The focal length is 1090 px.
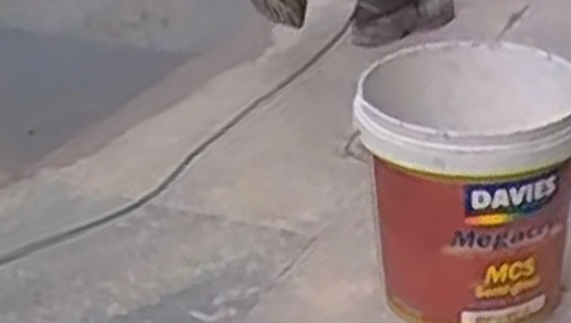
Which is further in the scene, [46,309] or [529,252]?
[46,309]

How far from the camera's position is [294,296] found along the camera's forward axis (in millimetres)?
1546

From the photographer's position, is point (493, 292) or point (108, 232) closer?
point (493, 292)

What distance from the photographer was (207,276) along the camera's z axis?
158.8 centimetres

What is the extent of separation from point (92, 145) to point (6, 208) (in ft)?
0.665

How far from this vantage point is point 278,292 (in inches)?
61.08

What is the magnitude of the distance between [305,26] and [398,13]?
0.219 meters

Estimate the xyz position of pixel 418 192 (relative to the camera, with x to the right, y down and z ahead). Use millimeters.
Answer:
(163, 38, 1331)

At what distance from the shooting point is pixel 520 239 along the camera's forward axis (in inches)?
52.85

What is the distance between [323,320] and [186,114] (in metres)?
0.729

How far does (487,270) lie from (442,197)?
0.403 ft

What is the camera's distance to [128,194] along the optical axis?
1836 millimetres

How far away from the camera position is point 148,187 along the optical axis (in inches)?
72.62

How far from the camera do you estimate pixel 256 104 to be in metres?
2.150

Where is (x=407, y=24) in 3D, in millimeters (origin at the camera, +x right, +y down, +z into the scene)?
(265, -295, 2370)

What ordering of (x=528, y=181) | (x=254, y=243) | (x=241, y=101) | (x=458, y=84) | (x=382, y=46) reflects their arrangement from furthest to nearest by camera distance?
(x=382, y=46), (x=241, y=101), (x=254, y=243), (x=458, y=84), (x=528, y=181)

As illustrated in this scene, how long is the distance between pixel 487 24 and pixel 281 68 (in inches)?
29.12

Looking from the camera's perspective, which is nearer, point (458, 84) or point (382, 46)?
point (458, 84)

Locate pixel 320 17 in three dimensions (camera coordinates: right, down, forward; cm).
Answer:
(7.9, -32.7, 250.1)

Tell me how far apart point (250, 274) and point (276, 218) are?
19.5cm

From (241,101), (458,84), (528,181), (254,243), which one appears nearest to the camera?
(528,181)

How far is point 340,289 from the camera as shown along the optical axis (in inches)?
61.47

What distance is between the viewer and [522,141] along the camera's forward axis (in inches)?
50.46
